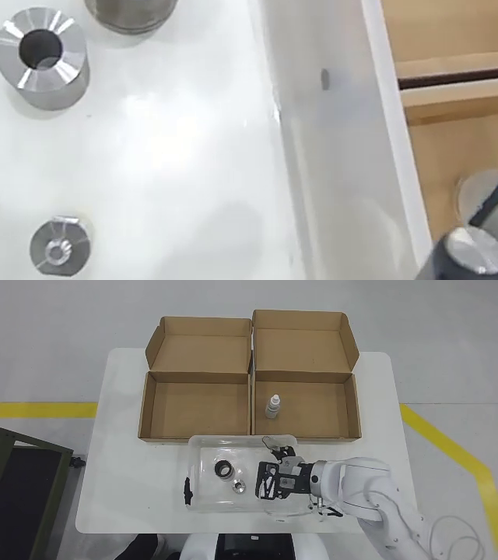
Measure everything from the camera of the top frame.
Estimate the small silver nut @ (62,244)'s real width, not how big it looks in the image. Use millimeters. Answer: 27 mm
Need depth of the small silver nut @ (62,244) from the camera. Use millimeters. Answer: 228 mm
how far apart the silver bushing @ (44,56) and the small silver nut @ (62,244)
Use millimeters. Answer: 84 mm
